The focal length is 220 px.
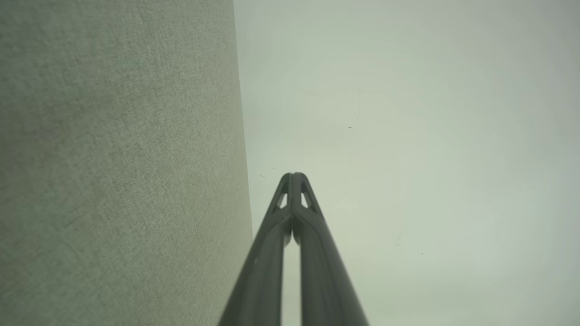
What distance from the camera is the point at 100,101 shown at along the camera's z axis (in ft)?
0.358

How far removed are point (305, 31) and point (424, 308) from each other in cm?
113.0

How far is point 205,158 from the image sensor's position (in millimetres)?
225

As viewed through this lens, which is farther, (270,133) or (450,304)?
(450,304)

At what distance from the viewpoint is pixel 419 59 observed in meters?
0.471

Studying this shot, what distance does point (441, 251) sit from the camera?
2.426 feet

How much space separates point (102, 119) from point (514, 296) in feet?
4.353

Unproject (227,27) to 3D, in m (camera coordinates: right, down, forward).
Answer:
(-0.068, -0.145, 0.245)

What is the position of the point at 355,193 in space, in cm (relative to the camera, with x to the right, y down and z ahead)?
(20.4, 11.2, 66.7)

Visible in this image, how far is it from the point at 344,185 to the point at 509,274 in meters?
0.736

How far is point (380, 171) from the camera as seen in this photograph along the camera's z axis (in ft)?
2.030

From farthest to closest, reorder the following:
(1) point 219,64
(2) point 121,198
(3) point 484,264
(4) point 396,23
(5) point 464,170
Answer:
(3) point 484,264, (5) point 464,170, (4) point 396,23, (1) point 219,64, (2) point 121,198

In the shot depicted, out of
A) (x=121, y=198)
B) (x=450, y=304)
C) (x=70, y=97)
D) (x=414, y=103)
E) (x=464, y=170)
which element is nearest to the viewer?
(x=70, y=97)

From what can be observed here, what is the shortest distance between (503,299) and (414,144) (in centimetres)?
83.1

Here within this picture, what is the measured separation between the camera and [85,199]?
10.8 cm

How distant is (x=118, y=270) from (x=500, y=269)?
1.114m

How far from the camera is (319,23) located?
46.3 centimetres

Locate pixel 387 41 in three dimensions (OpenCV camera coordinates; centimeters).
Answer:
(21.2, -24.6, 46.3)

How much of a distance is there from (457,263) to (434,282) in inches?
5.02

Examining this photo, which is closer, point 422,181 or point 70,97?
point 70,97

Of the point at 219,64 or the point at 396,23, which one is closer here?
the point at 219,64

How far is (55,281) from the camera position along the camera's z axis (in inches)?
3.84

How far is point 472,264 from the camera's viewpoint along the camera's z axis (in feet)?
2.456
